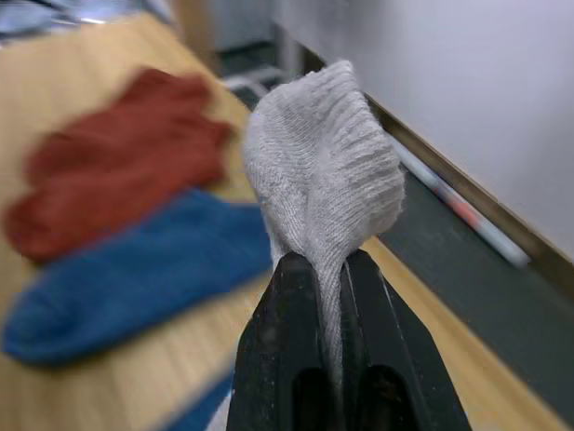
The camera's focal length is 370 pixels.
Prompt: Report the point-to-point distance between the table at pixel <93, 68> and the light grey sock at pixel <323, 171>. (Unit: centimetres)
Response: ~43.8 centimetres

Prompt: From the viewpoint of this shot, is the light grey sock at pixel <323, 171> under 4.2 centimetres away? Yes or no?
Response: no

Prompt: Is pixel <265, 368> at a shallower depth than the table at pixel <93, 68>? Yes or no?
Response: yes

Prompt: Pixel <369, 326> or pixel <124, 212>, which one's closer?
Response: pixel <369, 326>

